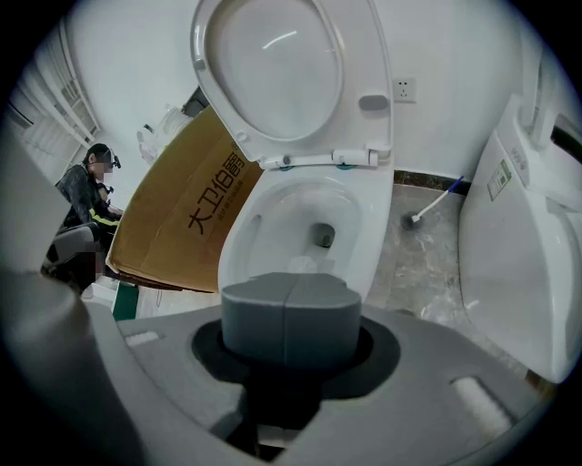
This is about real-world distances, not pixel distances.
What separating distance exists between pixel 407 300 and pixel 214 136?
939 millimetres

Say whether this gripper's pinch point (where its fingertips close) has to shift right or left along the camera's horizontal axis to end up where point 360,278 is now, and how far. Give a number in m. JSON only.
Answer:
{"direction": "right", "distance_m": 0.104}

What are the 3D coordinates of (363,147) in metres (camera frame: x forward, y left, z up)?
(0.210, -0.126, 0.145)

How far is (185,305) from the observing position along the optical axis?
0.94 meters

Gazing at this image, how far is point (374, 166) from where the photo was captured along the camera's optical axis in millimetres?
221

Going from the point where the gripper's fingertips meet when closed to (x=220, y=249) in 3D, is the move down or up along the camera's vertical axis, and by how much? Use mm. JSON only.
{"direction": "down", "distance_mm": 35}

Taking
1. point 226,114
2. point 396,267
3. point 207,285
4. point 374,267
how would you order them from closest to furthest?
point 374,267 → point 226,114 → point 396,267 → point 207,285

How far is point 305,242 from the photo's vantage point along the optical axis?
470 millimetres

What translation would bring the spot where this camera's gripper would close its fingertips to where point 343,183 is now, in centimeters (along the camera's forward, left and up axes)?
(16.1, -11.1, 14.7)

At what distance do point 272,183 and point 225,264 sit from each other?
251mm

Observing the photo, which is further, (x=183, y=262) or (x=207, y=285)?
(x=207, y=285)

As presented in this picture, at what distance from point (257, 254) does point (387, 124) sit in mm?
420

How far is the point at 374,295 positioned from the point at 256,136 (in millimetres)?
641

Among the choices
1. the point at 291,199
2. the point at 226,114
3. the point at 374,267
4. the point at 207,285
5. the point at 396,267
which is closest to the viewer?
the point at 374,267

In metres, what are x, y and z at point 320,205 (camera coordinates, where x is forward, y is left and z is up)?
(0.389, -0.080, 0.068)

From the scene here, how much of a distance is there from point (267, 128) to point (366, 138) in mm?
209

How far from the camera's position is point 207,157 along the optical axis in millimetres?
419

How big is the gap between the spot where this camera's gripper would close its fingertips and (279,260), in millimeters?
322

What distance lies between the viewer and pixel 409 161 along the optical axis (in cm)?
45.0

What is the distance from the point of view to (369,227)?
20.4 centimetres

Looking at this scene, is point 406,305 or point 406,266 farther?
point 406,266

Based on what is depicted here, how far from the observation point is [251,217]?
0.38 meters

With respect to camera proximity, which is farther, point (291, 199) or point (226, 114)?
point (291, 199)

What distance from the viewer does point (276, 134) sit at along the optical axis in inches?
10.64

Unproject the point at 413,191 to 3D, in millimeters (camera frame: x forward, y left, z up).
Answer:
(531, -587, 182)

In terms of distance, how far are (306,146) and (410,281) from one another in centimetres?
58.0

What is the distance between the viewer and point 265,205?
39.7 centimetres
